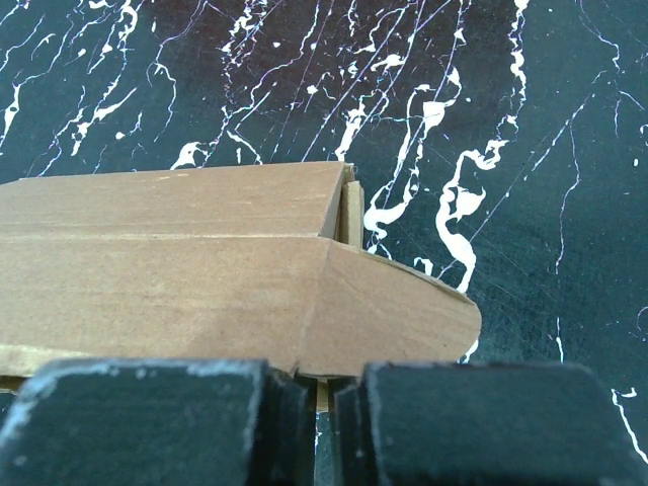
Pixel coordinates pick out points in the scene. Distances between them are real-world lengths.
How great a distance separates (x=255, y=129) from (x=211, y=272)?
0.184m

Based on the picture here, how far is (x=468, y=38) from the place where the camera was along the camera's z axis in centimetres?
25.5

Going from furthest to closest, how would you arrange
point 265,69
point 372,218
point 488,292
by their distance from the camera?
point 265,69, point 372,218, point 488,292

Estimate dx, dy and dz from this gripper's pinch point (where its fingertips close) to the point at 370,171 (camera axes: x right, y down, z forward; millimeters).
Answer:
(27, -64, 87)

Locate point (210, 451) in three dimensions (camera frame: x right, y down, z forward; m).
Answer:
(-0.009, 0.015, 0.030)

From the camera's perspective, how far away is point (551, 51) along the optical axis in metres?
0.244

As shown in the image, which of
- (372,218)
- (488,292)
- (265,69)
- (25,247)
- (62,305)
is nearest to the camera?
(62,305)

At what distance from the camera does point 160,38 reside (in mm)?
294

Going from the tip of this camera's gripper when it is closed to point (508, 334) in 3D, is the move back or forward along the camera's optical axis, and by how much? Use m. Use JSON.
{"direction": "forward", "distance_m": 0.049}

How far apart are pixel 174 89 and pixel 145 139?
0.042 m

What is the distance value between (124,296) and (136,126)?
0.223m

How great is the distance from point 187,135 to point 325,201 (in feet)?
0.556

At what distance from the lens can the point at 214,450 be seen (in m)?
0.030

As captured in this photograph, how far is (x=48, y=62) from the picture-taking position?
0.303m

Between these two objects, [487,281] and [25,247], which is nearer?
[25,247]

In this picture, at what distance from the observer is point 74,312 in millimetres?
88

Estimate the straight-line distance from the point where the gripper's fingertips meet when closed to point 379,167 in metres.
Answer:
0.114

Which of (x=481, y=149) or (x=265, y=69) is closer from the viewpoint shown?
(x=481, y=149)

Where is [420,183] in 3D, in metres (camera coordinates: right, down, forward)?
(0.053, -0.037, 0.229)

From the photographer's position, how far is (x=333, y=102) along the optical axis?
25.5 centimetres

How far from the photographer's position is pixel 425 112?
0.243 metres

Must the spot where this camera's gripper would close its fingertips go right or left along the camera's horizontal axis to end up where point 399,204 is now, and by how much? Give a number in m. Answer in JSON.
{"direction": "right", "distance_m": 0.043}

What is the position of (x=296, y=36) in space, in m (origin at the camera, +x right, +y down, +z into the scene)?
(-0.022, -0.147, 0.276)

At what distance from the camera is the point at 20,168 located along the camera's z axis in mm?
275

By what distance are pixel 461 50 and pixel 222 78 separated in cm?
16.1

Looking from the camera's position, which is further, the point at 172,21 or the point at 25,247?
the point at 172,21

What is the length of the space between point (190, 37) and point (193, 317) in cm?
27.7
